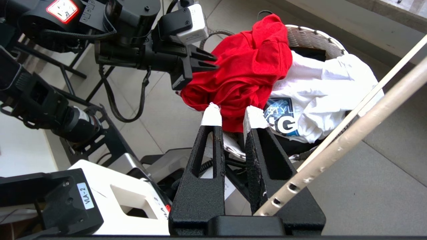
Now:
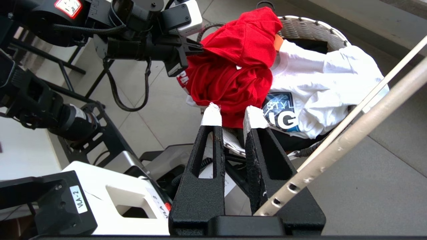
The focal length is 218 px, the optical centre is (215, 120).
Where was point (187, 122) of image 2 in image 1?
[187, 127]
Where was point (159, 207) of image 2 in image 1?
[160, 208]
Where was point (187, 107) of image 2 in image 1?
[188, 112]
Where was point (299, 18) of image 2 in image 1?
[299, 28]
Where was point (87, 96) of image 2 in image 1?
[88, 100]
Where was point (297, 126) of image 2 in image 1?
[296, 130]
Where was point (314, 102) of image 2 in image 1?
[313, 107]
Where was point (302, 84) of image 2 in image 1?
[302, 90]
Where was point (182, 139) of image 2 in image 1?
[182, 143]
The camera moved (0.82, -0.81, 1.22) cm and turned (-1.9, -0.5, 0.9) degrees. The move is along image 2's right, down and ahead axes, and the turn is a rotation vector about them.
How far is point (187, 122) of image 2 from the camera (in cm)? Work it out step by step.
In image 1: (187, 127)
Lens distortion: small
Corrected for the turn = (187, 127) rotated by (1.9, 0.5, -0.9) degrees = (189, 120)
Disparity in x = 189 − 187 = 2 px, too small to triangulate
Depth ≈ 102.5 cm
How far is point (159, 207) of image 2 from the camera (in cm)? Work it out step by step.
In image 1: (160, 208)
Lens distortion: small
Corrected for the turn = (160, 208) rotated by (1.9, 0.5, -0.9) degrees = (164, 200)
Disparity in y = 200 − 207 = -7 px, too small to triangulate
Depth ≈ 59.7 cm
